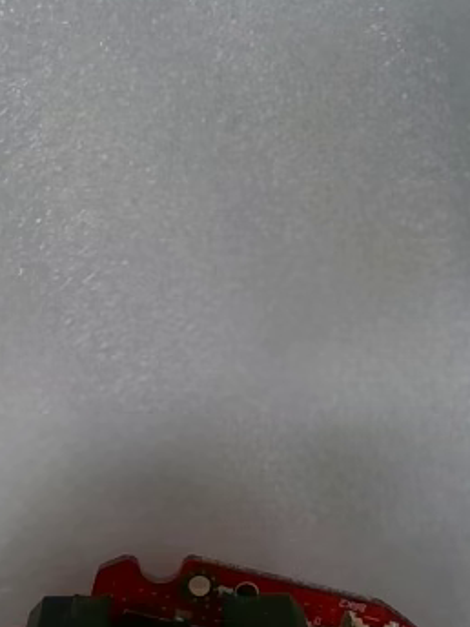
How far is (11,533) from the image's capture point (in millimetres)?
116

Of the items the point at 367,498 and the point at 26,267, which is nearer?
the point at 26,267

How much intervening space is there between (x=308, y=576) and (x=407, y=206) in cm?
6.6

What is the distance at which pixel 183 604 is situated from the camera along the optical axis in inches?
4.65

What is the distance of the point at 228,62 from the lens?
98mm

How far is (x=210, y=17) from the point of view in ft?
0.312

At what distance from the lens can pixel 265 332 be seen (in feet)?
0.367

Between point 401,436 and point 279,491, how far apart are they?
22 millimetres

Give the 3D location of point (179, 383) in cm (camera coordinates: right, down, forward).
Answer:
(-0.9, 1.1, 11.2)

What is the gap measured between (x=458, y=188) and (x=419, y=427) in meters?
0.040

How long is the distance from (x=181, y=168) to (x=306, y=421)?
0.046 metres

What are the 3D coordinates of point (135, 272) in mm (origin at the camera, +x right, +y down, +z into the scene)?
(-15, -6, 105)

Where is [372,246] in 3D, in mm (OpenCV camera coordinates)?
(21, -10, 110)

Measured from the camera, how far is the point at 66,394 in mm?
110

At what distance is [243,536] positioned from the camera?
0.404 ft

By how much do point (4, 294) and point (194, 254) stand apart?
2.9 cm

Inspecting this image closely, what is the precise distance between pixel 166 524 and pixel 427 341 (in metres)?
0.052

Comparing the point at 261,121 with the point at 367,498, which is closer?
the point at 261,121

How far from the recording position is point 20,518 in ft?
0.379

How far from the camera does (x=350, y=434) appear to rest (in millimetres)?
120

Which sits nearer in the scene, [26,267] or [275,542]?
[26,267]
